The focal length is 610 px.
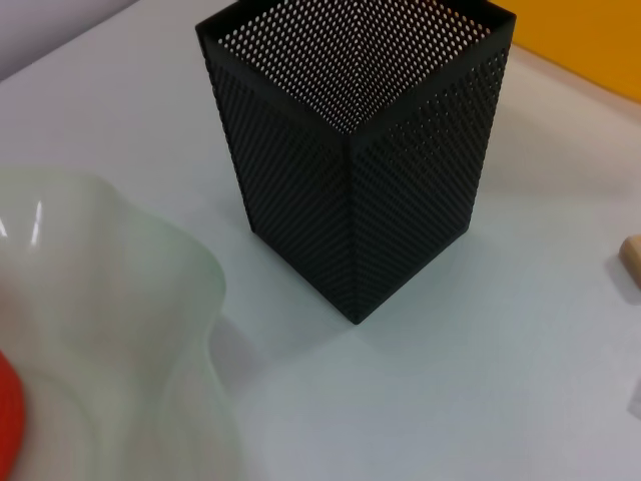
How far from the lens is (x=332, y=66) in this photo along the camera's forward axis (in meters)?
0.252

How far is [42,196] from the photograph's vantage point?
26.9 cm

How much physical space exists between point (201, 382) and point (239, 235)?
78mm

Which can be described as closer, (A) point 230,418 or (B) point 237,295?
(A) point 230,418

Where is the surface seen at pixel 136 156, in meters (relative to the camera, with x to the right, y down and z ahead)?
(-0.092, -0.045, 0.319)

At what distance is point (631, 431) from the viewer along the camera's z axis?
0.724 ft

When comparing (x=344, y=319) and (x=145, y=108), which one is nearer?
(x=344, y=319)

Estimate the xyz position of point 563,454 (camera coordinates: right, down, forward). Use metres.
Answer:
(0.088, 0.075, 0.218)

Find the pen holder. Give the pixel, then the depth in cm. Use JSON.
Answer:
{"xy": [351, 150], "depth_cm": 17.3}

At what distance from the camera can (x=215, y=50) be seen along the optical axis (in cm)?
19.5

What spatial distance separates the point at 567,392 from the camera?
0.756 feet

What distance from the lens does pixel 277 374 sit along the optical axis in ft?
0.799

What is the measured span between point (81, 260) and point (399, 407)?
14.4 centimetres

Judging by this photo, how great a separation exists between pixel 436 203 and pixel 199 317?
0.334 feet

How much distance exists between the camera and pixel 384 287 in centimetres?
24.6

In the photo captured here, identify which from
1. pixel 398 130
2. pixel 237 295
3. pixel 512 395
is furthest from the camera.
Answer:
pixel 237 295

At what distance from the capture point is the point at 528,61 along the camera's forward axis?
337mm

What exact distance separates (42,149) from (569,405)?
0.281 meters
